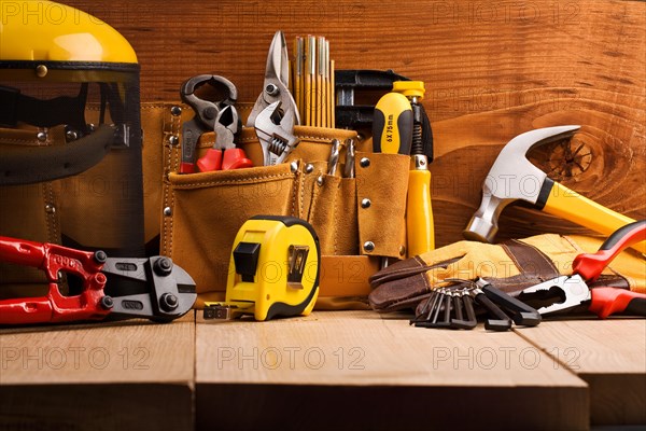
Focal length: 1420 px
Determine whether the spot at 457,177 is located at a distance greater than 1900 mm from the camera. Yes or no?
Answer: No
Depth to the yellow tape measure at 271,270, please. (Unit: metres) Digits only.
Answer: 1.096
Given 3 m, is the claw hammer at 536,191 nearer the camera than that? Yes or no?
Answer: Yes
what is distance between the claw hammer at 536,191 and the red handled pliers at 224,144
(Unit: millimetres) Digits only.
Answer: 277
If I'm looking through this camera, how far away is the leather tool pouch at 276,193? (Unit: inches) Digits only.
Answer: 45.8
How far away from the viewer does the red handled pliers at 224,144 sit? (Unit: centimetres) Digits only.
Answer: 118.7
